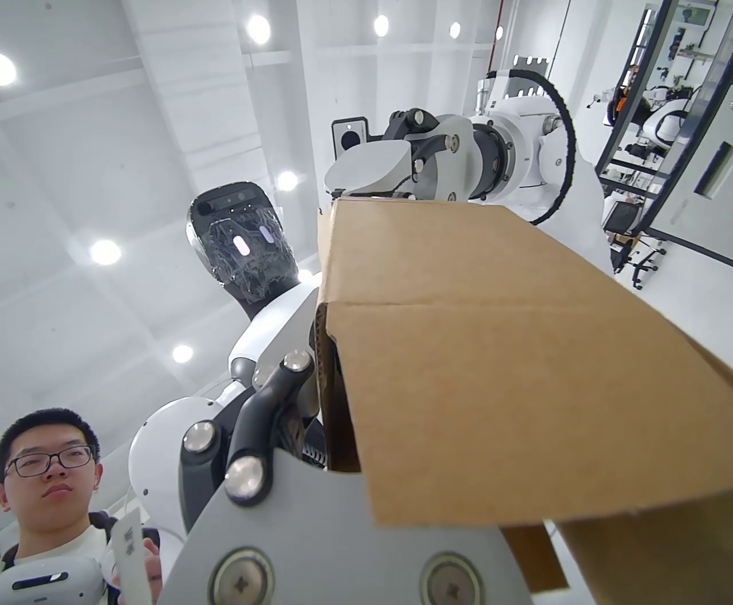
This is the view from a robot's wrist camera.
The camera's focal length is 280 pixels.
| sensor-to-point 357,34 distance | 3.7 m. |
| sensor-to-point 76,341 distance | 3.3 m. |
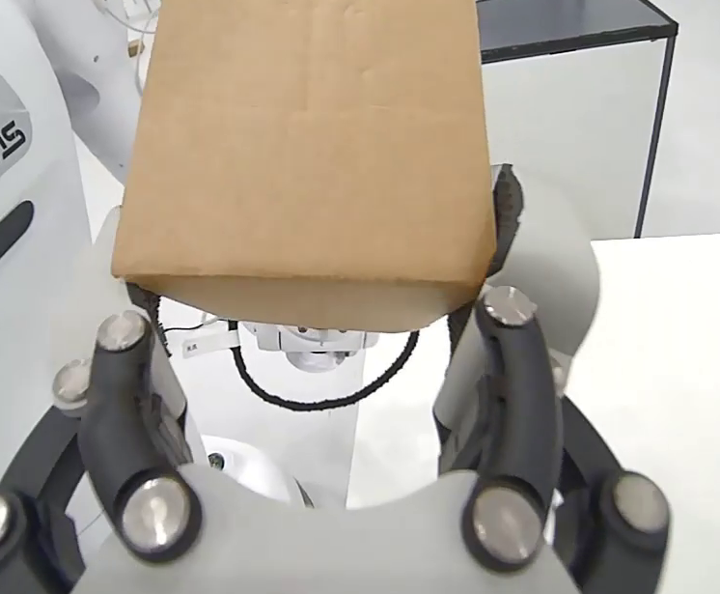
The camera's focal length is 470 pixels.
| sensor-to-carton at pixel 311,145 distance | 0.1 m. |
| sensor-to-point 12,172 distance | 0.2 m. |
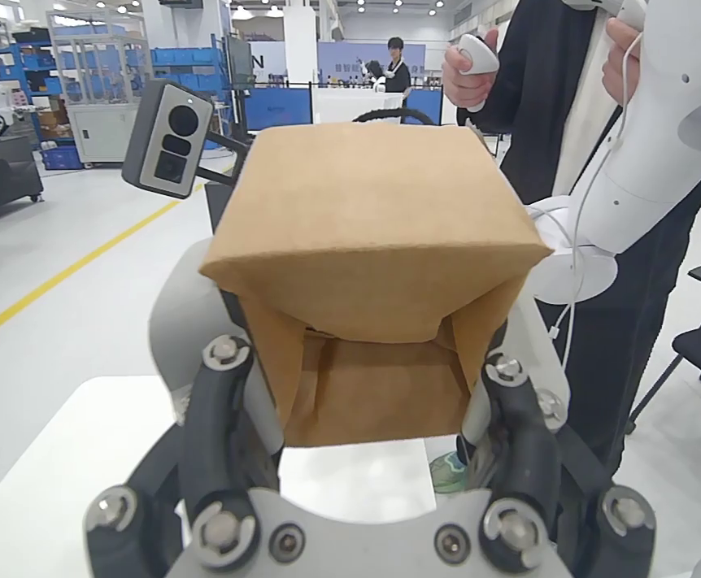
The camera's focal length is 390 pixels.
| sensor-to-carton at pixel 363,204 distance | 0.1 m. |
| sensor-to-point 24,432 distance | 1.4 m. |
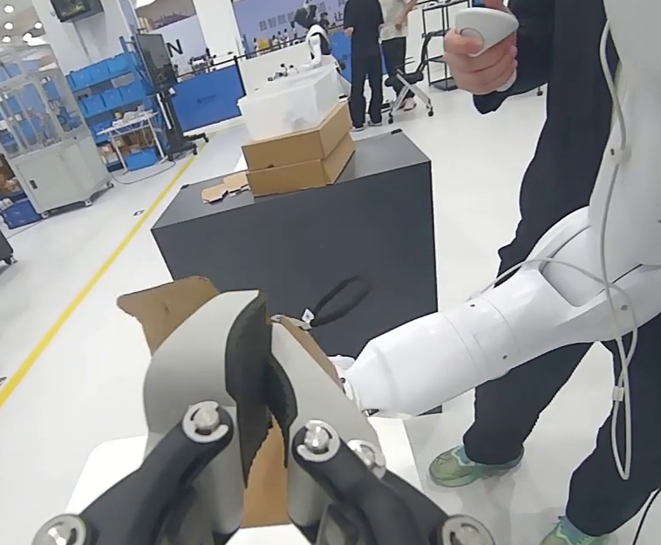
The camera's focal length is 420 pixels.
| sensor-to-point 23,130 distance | 4.7 m. |
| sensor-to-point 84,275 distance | 3.2 m. |
